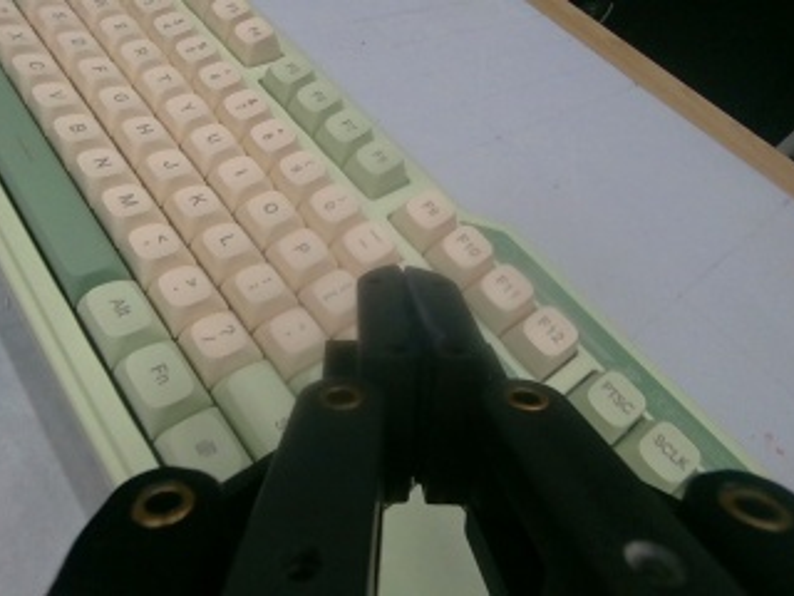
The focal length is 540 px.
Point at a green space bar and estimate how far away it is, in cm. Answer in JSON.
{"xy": [83, 261], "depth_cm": 15.3}
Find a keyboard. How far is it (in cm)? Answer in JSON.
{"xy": [194, 192], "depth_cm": 17.5}
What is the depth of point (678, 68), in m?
1.539
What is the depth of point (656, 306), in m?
0.241
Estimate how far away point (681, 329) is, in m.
0.236
